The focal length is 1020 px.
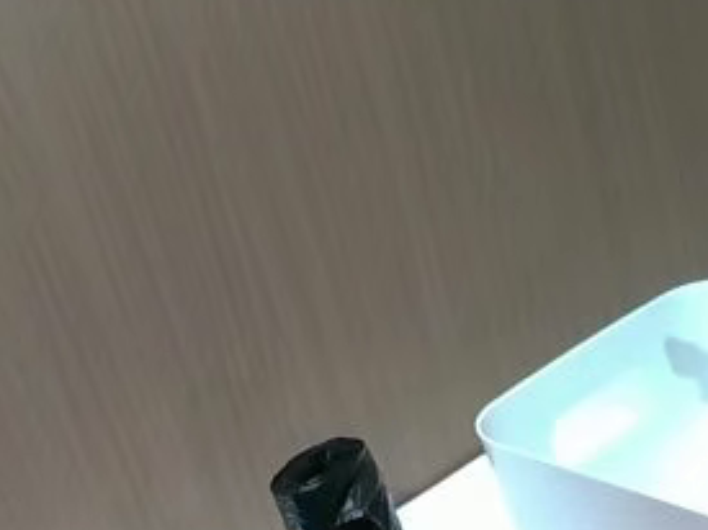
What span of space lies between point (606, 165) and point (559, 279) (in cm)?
8.6

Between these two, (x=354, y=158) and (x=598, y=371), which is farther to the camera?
(x=354, y=158)

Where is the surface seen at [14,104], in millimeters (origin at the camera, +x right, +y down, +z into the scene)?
(-174, -83, 503)

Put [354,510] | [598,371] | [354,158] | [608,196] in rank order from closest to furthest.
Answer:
[354,510], [598,371], [354,158], [608,196]

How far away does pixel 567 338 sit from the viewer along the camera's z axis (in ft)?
2.433

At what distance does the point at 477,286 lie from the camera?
2.266 ft

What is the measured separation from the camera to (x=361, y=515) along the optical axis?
0.391 m

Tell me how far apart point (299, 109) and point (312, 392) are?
0.172 m

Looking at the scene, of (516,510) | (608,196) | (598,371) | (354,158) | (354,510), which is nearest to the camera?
(354,510)

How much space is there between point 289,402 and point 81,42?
0.246m

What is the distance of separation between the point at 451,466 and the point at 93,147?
32.9 cm

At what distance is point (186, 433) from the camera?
0.580 m

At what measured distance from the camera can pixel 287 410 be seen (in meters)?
0.617

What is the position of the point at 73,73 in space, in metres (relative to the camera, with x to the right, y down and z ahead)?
(-0.147, -0.101, 0.519)

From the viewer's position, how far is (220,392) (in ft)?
1.935

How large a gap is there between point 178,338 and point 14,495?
4.94 inches

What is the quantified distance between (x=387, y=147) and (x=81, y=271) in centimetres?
21.0

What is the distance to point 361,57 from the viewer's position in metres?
0.618

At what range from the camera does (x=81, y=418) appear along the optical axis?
54.1 cm

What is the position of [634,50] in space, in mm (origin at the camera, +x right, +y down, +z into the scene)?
(191, -149, 743)

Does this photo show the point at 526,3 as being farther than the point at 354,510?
Yes

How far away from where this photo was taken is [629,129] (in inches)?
29.50

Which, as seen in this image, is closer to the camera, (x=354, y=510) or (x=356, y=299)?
(x=354, y=510)
